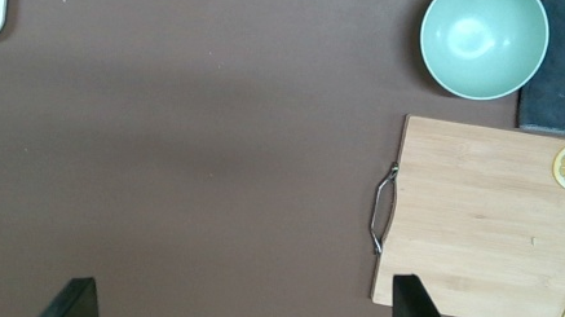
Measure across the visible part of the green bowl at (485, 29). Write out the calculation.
Physical size ≈ 13.0 cm
Opposite edges: (420, 35), (547, 35)
Size in pixels = 547 - 420 = 127 px
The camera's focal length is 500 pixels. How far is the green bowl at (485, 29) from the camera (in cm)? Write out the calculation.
Depth = focal length × physical size / size in pixels = 500 × 13.0 / 127 = 51.2 cm
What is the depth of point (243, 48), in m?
0.588
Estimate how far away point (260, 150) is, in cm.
60.4
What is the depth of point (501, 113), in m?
0.586
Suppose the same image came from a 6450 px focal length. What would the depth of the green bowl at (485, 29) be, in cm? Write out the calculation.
Depth = focal length × physical size / size in pixels = 6450 × 13.0 / 127 = 660.2 cm
